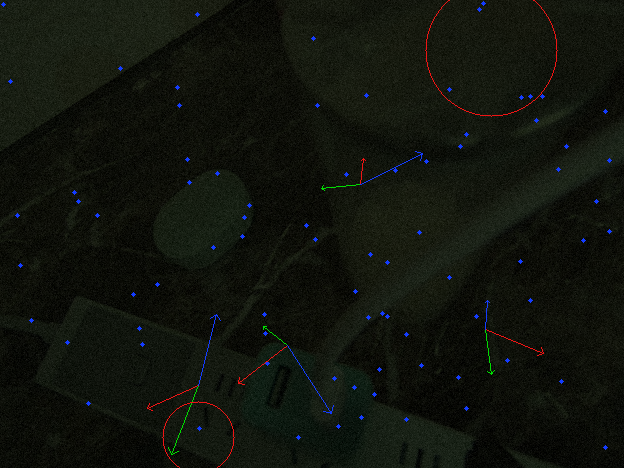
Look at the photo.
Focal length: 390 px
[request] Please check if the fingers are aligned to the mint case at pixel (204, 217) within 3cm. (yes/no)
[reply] No.
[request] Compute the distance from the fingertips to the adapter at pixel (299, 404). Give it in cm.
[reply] 3.0
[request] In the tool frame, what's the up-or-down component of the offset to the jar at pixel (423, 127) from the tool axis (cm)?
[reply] 7.2 up
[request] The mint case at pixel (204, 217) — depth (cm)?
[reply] 22.0
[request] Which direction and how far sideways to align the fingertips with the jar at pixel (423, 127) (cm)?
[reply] 1.9 to the right
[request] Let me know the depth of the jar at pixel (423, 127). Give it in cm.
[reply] 6.9
